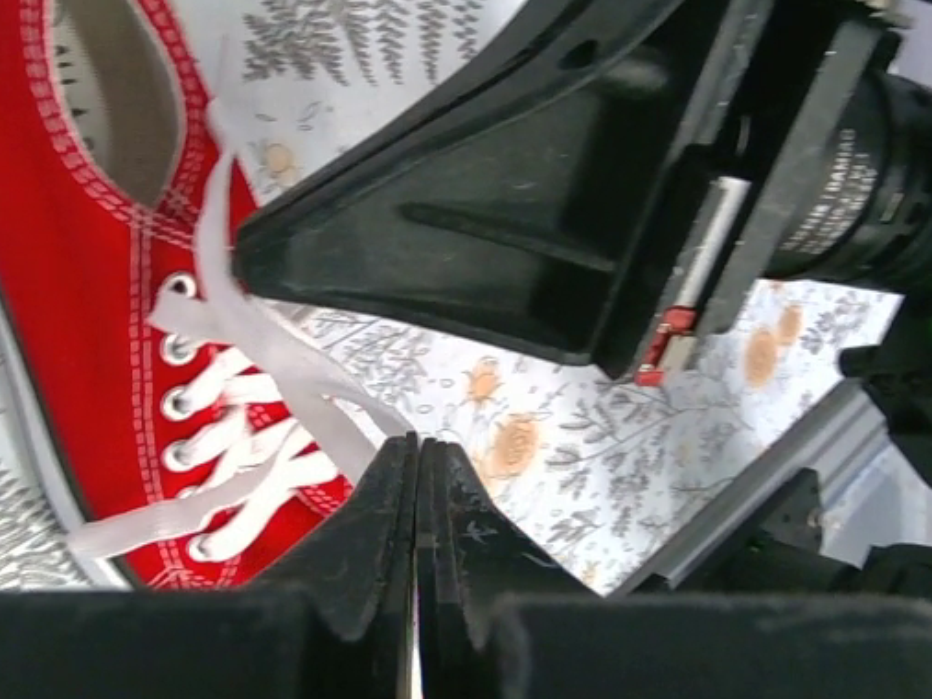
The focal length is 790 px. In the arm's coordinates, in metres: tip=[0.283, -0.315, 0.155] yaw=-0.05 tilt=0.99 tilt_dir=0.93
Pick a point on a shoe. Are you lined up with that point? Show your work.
Shoe: at (193, 477)
Spot straight below the gripper: (221, 400)
Gap right in the image ~ -0.005 m
Gap up in the image ~ -0.021 m
Image right, in the arm's axes = (cos(yaw), sin(yaw)) = (cos(-0.05), sin(-0.05)) = (0.999, -0.050)
Image up, in the arm's axes = (-sin(yaw), cos(yaw)) = (0.050, 0.999)
Move = gap right * image right + gap up * image up = -0.005 * (0.999, -0.050) + (-0.021) * (0.050, 0.999) = (-0.006, -0.021) m
Target = tip + move = (0.283, -0.315) + (-0.006, -0.021) = (0.277, -0.336) m
Length of the move = sqrt((-0.006)**2 + (-0.021)**2) = 0.022 m
Lined up (within 0.02 m)? 0.022 >= 0.02, so no
